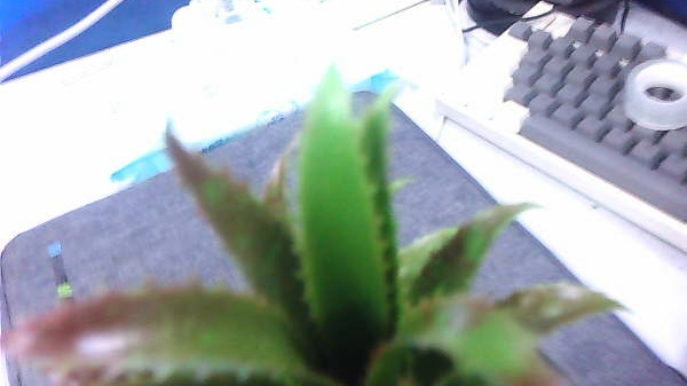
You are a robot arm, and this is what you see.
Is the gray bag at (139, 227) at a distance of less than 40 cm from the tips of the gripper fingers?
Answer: Yes
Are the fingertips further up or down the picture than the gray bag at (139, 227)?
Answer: Down
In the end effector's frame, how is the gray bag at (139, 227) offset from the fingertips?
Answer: Left: 13.7 cm, down: 12.2 cm and forward: 18.4 cm
